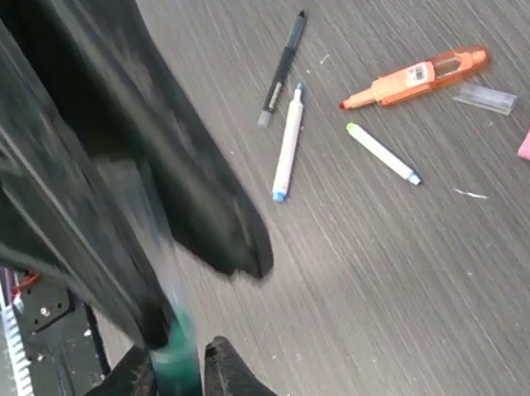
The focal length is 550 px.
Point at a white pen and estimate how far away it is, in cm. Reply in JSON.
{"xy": [361, 136], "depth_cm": 46.7}
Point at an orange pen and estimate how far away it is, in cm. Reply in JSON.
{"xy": [446, 67], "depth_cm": 43.5}
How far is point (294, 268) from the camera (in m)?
0.49
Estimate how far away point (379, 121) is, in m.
0.47
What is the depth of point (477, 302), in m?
0.40
